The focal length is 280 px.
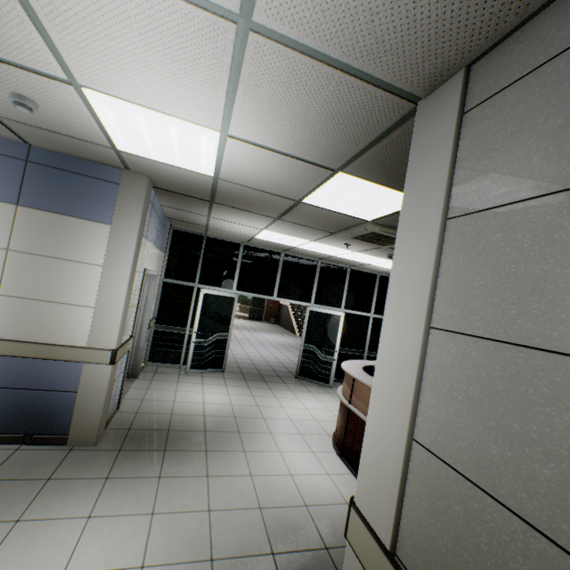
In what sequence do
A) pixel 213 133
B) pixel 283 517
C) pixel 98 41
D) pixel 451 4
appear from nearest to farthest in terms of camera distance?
pixel 451 4
pixel 98 41
pixel 213 133
pixel 283 517

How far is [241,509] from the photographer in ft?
9.16

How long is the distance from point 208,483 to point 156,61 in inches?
146

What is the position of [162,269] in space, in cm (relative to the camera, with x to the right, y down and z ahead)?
(-278, -35, 647)

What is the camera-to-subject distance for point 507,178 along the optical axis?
1.04 m

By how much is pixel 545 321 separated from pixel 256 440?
162 inches

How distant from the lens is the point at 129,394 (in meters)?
4.89

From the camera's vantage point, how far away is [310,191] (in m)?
3.12

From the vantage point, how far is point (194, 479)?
10.2ft

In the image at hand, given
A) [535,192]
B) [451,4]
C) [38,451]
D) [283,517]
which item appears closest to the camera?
[535,192]

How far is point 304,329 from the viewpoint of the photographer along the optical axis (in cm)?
773

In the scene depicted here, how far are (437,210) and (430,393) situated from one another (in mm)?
798

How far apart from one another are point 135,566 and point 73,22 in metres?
3.43

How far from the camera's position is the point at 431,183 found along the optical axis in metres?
1.36

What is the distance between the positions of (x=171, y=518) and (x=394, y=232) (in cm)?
400

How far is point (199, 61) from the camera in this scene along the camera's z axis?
153 cm

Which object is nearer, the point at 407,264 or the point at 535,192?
the point at 535,192

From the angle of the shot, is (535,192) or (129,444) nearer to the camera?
(535,192)

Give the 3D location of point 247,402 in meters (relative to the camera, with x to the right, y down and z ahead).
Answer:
(-0.73, 2.25, 5.48)

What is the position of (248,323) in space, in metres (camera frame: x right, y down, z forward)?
(-2.35, 2.46, 18.11)

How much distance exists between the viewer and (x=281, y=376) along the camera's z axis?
7652mm

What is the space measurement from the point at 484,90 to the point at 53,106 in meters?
2.92

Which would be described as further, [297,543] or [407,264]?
[297,543]
